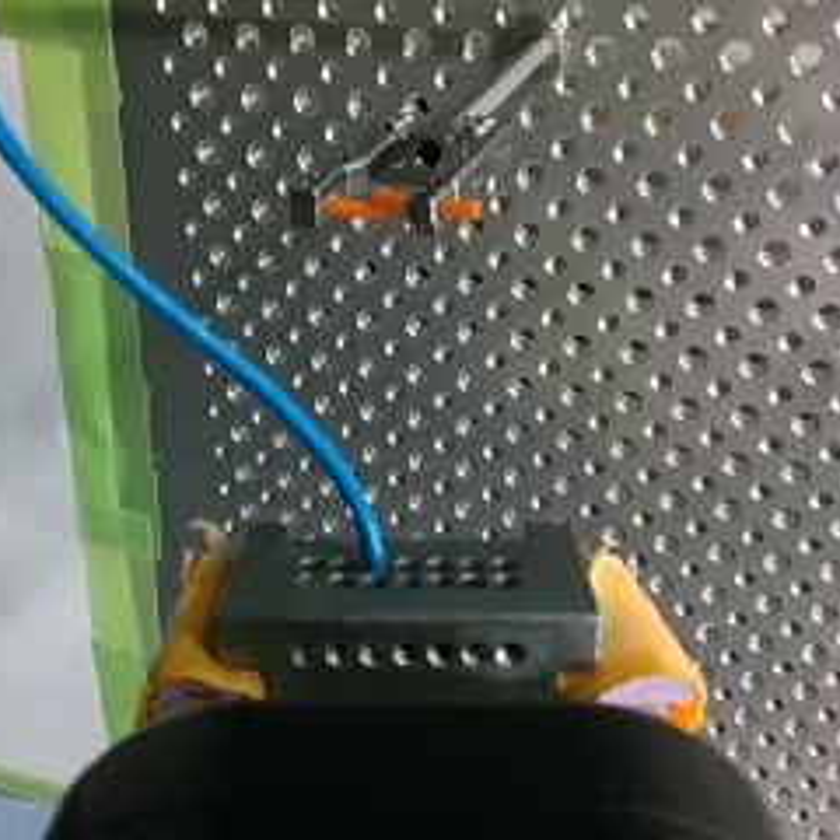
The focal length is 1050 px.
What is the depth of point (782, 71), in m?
0.316
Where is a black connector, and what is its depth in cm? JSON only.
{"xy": [407, 596], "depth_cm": 11.6}
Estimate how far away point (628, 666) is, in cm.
11.4
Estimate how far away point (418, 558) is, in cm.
12.3
